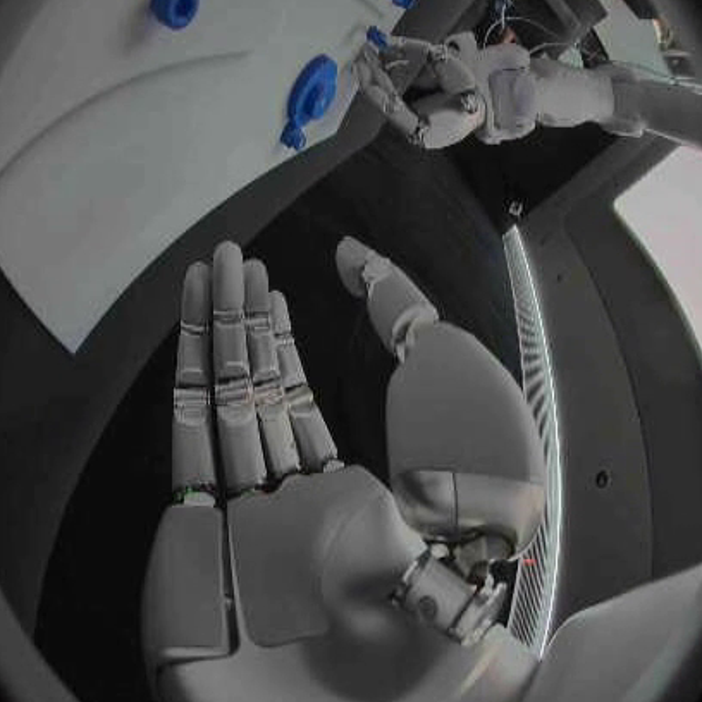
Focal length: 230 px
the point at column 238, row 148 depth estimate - 13.9 cm
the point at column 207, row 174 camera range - 12.8 cm
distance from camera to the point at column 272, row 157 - 19.6 cm
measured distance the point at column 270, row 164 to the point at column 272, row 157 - 0.7 cm
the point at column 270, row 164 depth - 20.2 cm
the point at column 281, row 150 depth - 20.0 cm
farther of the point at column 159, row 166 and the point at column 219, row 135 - the point at column 219, row 135
